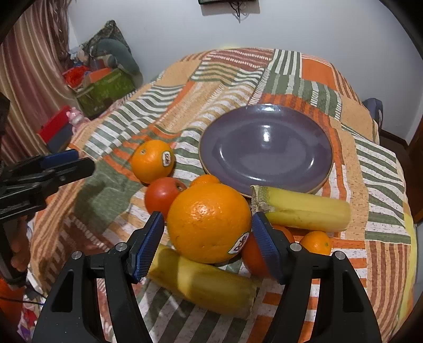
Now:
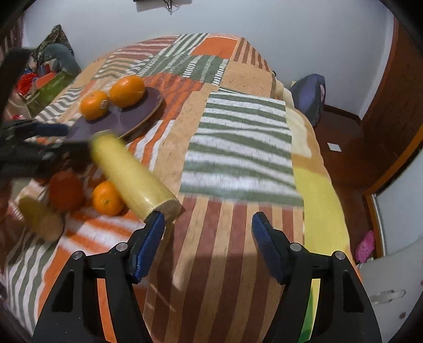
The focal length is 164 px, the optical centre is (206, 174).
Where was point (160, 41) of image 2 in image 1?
[255, 52]
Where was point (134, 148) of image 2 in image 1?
[328, 194]
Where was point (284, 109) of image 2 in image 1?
[395, 161]
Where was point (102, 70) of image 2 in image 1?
[200, 72]
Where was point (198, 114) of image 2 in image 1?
[356, 161]
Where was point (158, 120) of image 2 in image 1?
[331, 162]
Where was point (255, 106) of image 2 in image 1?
[382, 157]
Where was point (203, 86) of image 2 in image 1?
[330, 120]
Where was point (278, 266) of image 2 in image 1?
on the gripper
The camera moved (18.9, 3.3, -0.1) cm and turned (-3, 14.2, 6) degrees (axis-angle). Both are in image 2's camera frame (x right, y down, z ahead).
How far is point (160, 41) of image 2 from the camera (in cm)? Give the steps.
Match in image 1: (255, 52)
Lens distortion: too large to triangulate
Depth by eye ~ 42.4 cm
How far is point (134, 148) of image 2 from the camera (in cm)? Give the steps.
Match in image 1: (328, 194)
Lens distortion: too large to triangulate
Depth by eye ~ 18.2 cm
